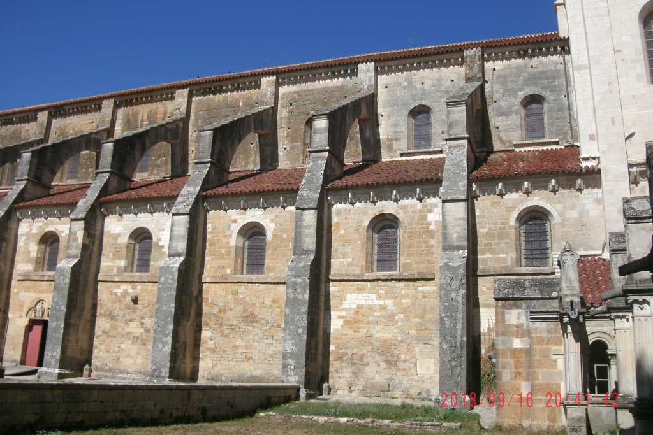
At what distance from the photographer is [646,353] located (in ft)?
24.1

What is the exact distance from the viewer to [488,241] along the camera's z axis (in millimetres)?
17562

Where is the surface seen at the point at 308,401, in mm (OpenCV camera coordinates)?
(-473, 4973, 16188)

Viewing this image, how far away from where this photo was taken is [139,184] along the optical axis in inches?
965

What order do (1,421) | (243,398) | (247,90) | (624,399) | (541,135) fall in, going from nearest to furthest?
(1,421) < (624,399) < (243,398) < (541,135) < (247,90)

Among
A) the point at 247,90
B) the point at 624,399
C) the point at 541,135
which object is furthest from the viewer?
the point at 247,90

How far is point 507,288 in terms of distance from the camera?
38.1ft

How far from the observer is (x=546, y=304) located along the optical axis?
11.3m

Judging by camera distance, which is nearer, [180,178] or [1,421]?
[1,421]

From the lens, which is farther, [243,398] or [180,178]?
[180,178]

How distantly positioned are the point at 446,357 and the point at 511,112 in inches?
395

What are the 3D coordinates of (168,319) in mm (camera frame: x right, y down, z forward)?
(-5019, 3232, 19000)

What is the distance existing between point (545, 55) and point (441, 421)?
14.4 m

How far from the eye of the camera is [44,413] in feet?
29.2

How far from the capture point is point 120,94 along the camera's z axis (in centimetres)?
2719

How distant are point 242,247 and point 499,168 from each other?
29.1ft

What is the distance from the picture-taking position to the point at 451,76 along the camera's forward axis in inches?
880

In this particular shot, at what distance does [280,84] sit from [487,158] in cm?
931

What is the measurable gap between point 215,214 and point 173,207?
1.45m

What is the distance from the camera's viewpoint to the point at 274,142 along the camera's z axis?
24203 mm

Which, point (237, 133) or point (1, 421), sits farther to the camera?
point (237, 133)

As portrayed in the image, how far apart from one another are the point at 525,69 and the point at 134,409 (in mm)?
17572

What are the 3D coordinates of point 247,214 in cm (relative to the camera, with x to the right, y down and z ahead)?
(-270, -9, 2055)
